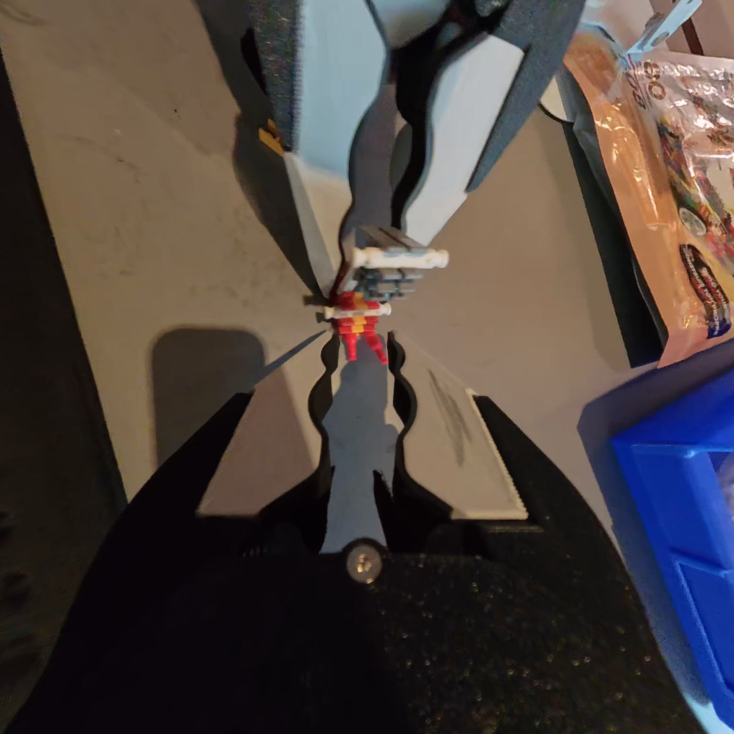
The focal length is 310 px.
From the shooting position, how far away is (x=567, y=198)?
0.719ft

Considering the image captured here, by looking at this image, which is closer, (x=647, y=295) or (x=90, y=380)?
(x=90, y=380)

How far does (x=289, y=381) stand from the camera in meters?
0.10

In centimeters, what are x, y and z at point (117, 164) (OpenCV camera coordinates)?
(-11.6, -9.4, 14.3)

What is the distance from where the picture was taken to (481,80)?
9.7 cm

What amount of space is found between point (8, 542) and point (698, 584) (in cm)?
30.3

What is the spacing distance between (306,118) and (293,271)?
7.3 centimetres

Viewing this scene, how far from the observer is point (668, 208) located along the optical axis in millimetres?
216

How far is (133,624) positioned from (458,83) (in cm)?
15.2

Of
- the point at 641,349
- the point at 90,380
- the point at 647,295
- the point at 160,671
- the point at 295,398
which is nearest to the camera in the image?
the point at 160,671

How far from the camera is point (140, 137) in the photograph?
0.15 metres

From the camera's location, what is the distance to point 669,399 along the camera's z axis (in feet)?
0.73

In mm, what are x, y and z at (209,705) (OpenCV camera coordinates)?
(-19, 42, 38)

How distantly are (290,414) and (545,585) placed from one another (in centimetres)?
6.7

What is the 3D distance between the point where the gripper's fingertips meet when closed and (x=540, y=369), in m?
0.12

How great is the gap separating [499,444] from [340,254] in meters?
0.10

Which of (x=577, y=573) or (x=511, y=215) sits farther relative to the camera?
(x=511, y=215)

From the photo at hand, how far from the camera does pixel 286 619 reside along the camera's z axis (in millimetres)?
45

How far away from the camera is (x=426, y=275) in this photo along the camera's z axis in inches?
7.15

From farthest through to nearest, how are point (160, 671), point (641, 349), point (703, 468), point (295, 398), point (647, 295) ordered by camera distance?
1. point (641, 349)
2. point (647, 295)
3. point (703, 468)
4. point (295, 398)
5. point (160, 671)

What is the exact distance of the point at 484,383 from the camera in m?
0.18

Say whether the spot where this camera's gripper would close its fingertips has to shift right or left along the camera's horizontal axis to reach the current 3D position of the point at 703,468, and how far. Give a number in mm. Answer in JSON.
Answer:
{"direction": "right", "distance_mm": 162}

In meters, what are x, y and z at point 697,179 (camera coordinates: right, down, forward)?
(0.269, -0.152, 0.251)

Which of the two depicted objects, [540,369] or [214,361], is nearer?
[214,361]

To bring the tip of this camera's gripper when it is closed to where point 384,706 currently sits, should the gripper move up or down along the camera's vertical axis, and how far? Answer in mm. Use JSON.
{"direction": "down", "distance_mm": 57}

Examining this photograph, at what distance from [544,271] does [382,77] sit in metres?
0.16

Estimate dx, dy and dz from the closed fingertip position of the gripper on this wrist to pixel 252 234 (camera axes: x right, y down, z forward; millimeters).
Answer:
(-59, -53, 4)
